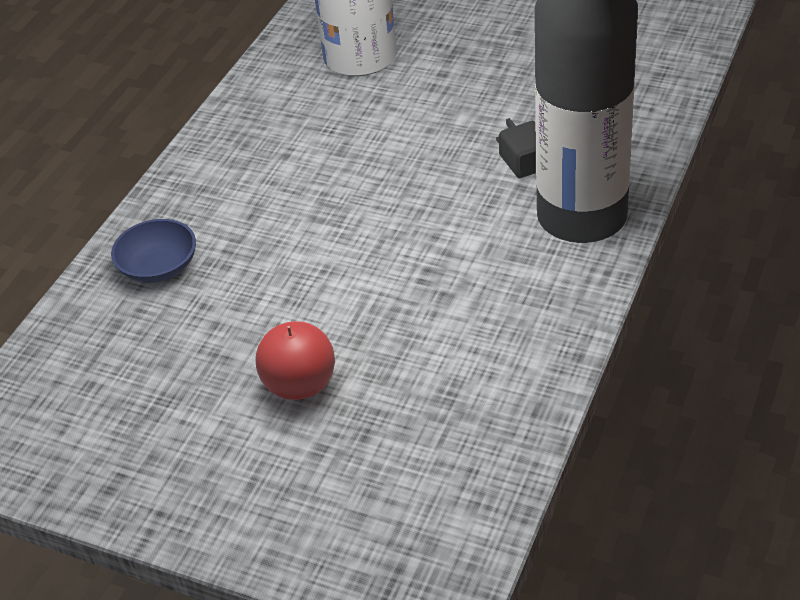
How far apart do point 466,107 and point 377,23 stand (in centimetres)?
13.4

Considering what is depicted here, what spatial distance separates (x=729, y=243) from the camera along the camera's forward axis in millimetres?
2195

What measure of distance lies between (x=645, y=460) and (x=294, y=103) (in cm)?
76.3

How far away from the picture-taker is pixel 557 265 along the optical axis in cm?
126.5

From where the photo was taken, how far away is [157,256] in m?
1.313

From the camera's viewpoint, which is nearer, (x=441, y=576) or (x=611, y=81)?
(x=441, y=576)

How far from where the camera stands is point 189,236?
1.306 meters

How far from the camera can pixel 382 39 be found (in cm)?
147.8

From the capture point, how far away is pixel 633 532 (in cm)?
181.2

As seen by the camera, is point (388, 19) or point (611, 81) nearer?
point (611, 81)

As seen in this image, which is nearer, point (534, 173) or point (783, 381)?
point (534, 173)

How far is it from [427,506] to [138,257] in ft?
1.368

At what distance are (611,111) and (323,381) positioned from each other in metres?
0.345

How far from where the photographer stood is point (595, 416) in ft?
6.431

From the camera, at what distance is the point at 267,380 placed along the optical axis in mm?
1141

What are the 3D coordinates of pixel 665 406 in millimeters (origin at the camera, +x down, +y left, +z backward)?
(155, -387, -1963)

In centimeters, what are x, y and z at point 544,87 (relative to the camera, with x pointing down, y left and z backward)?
(-18.6, -12.7, -118.2)
